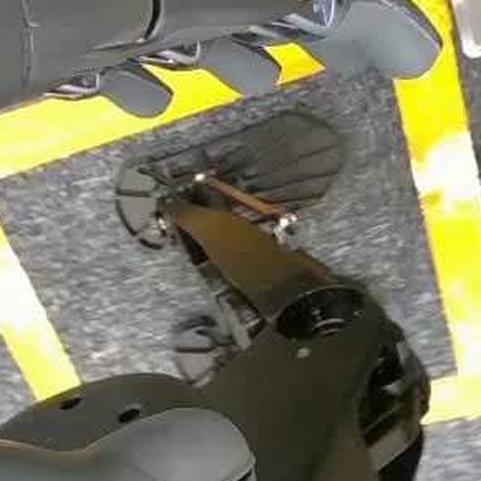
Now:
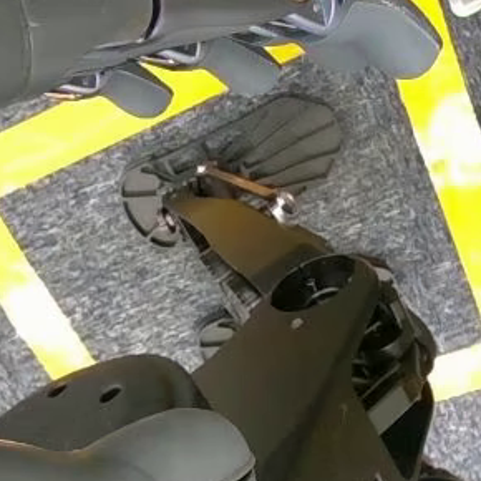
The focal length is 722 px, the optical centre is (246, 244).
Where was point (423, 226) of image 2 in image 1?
[409, 256]
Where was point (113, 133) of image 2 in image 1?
[112, 130]
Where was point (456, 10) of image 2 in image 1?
[468, 50]
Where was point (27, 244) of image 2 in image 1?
[12, 230]
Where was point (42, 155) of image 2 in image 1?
[38, 143]
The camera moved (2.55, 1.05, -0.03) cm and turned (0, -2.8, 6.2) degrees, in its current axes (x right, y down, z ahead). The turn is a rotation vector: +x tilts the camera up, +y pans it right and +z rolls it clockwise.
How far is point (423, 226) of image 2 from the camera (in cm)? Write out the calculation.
Match in image 1: (409, 256)
Lens distortion: small
With the camera's turn undone = (409, 256) rotated by (0, 2.8, -6.2) degrees = (447, 236)
Parallax in x = 447 - 423 = 24 px
Pixels from centre = 447 - 246 = 201 px
Depth = (focal length * move right - pixels from centre * move ahead) / parallax = (722 * 2.55 - 201 * (-0.03)) / 24 = (1841.1 - (-6.03)) / 24 = 1847.13 / 24 = 77.0 cm
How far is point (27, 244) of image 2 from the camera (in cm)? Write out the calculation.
Match in image 1: (12, 230)
Lens distortion: small
With the camera's turn undone = (12, 230) rotated by (0, 2.8, -6.2) degrees = (50, 253)
Parallax in x = 50 - 27 = 23 px
Pixels from centre = 50 - 246 = -196 px
Depth = (focal length * move right - pixels from centre * move ahead) / parallax = (722 * 2.55 - (-196) * (-0.03)) / 23 = (1841.1 - 5.88) / 23 = 1835.22 / 23 = 79.8 cm
